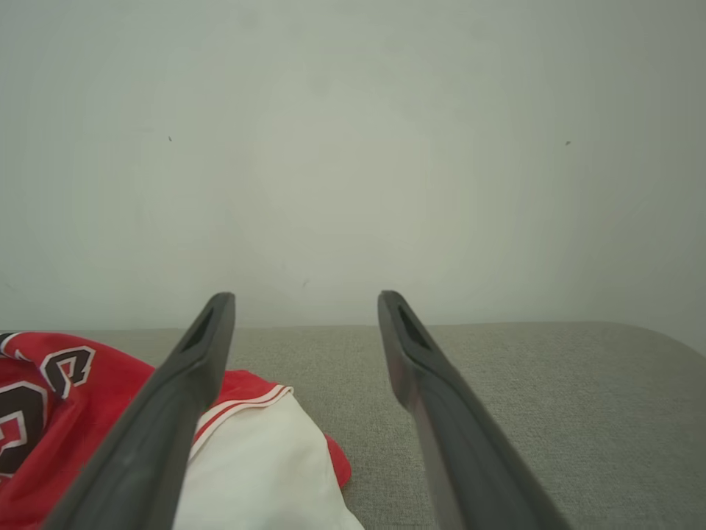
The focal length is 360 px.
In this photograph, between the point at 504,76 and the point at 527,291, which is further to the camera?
the point at 527,291

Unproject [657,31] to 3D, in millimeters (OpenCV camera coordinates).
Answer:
(360, -277, 440)

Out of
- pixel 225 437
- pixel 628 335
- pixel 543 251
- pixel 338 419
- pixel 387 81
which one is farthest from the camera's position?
pixel 543 251

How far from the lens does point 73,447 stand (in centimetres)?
16.7

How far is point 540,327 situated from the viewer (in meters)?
0.43

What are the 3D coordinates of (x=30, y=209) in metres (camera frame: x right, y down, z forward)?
(-0.524, -0.091, 0.529)

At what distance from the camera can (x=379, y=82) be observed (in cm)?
46.7

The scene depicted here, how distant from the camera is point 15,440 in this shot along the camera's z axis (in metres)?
0.16

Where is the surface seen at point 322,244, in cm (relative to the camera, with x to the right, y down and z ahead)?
(-4.6, -3.1, 53.7)

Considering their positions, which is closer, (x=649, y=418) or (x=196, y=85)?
(x=649, y=418)

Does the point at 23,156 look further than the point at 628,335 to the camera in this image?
Yes

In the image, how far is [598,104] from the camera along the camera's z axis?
1.532ft

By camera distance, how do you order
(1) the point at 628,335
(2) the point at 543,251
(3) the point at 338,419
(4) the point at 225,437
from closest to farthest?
(4) the point at 225,437
(3) the point at 338,419
(1) the point at 628,335
(2) the point at 543,251

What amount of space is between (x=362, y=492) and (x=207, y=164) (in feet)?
1.49

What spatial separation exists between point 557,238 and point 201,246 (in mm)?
515

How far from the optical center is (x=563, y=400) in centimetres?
30.4

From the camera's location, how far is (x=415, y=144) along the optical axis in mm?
489

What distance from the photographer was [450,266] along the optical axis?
54.3cm

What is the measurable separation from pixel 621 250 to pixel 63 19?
831 mm

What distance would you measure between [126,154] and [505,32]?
20.97 inches

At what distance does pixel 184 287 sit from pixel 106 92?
30.6 cm

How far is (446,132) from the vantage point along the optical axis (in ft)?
1.59

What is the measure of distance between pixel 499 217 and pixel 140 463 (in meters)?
0.53
